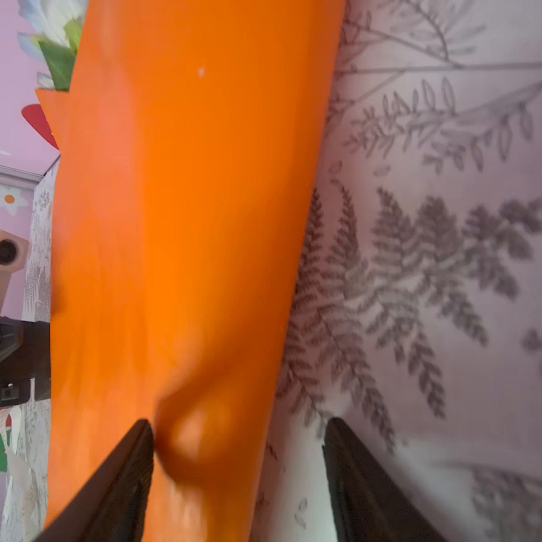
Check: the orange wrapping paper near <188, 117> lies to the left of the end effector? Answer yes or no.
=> yes
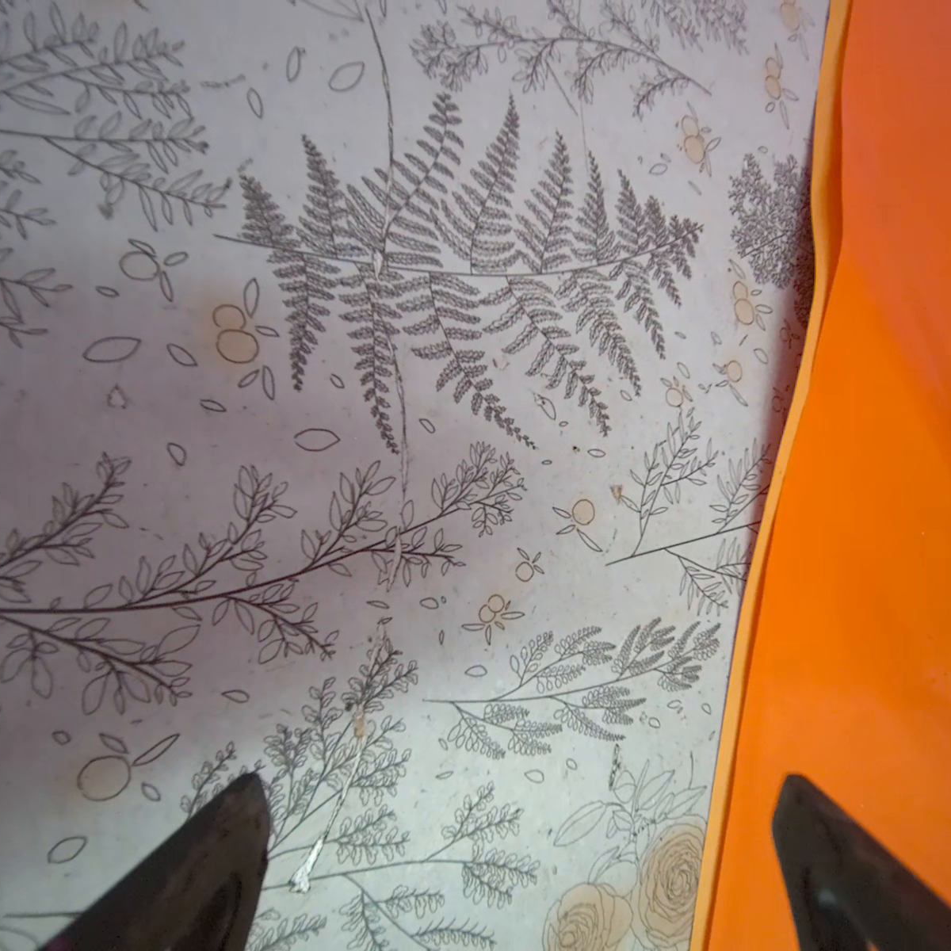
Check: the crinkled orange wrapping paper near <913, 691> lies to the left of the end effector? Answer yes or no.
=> no
